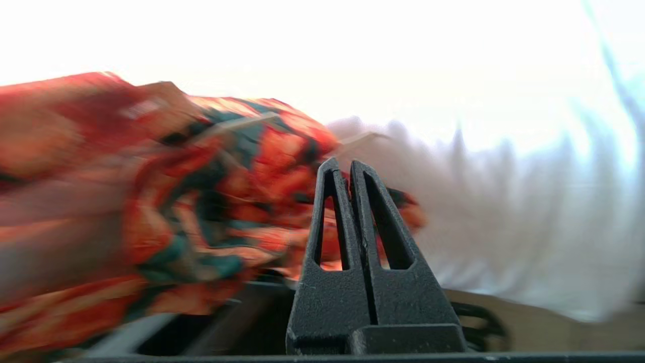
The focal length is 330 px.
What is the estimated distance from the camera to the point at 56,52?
0.51 m

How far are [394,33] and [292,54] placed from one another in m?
0.14

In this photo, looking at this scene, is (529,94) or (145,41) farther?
(145,41)

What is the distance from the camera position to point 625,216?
398 millimetres

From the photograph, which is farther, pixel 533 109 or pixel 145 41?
pixel 145 41

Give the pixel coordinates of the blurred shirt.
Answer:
[176,217]

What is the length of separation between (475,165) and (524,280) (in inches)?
7.05

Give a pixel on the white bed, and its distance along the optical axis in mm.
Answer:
[504, 227], 425 mm

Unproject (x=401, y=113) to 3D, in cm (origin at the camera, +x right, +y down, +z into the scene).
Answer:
(10.4, -8.9, 42.9)

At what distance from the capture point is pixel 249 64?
46.0cm

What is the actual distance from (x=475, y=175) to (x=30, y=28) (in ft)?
2.29

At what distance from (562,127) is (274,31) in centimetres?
38.4

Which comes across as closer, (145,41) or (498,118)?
(498,118)

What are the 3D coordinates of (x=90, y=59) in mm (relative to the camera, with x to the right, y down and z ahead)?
(-358, -188, 504)

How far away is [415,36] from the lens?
409 millimetres

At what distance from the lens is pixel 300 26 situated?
438 millimetres

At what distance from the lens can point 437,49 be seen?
15.98 inches

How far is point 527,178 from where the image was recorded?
405 mm

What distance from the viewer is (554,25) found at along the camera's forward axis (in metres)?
0.37
